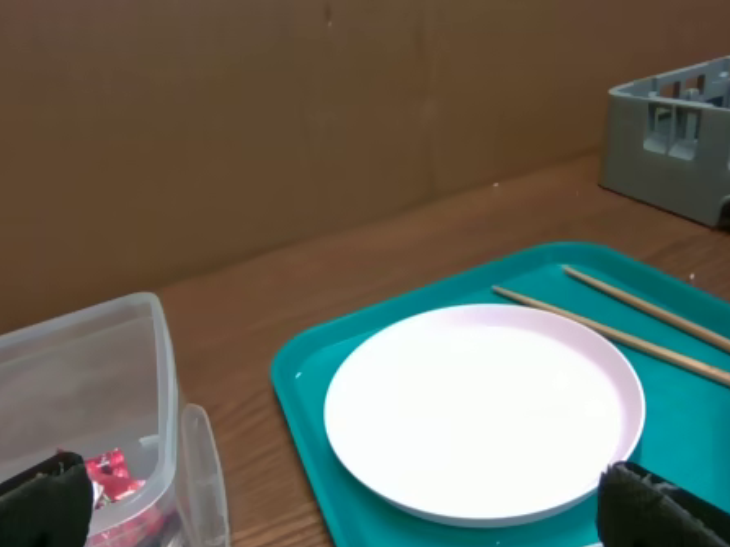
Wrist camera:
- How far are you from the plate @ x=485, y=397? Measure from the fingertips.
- I'd put it at 262 mm.
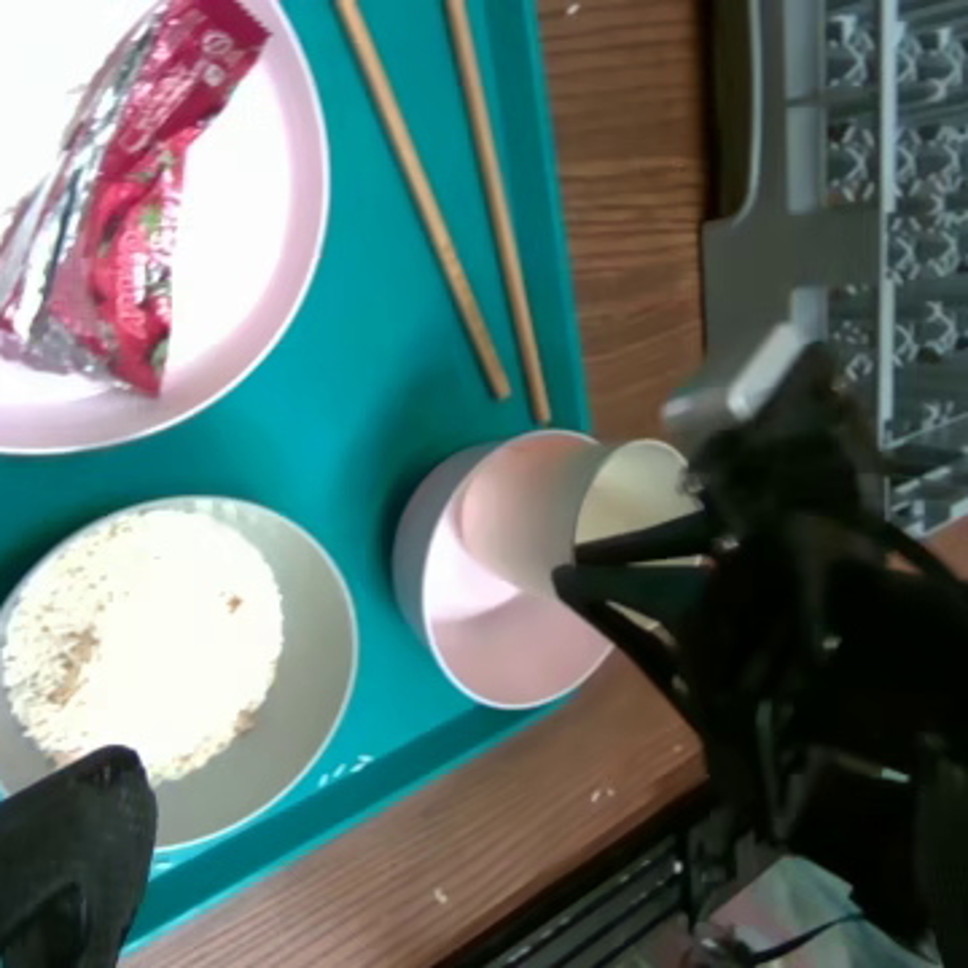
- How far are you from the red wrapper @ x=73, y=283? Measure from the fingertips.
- I'd put it at 238 mm.
